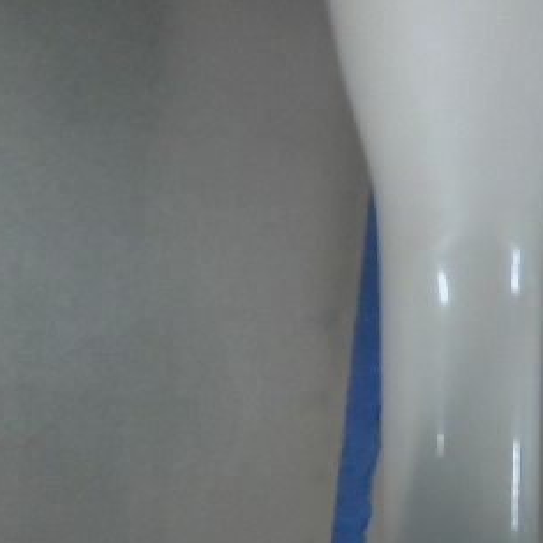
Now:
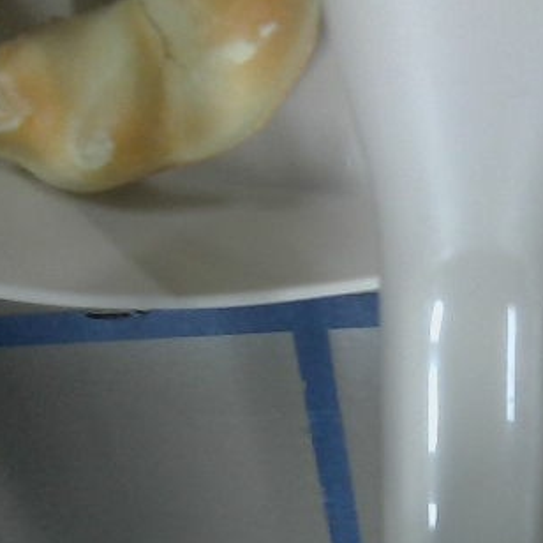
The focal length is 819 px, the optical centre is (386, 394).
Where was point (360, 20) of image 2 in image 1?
moved
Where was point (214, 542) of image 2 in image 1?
out of view
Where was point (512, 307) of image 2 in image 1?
moved
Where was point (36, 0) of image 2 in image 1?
out of view
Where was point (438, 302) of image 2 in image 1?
moved
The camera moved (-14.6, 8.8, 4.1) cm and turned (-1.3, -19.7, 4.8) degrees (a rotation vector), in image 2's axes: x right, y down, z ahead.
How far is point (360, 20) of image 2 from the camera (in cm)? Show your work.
In image 1: it moved, so can't triangulate
Depth by eye ~ 10.2 cm
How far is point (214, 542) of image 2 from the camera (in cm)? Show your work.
In image 1: out of view, so can't triangulate
Depth by eye ~ 26.4 cm
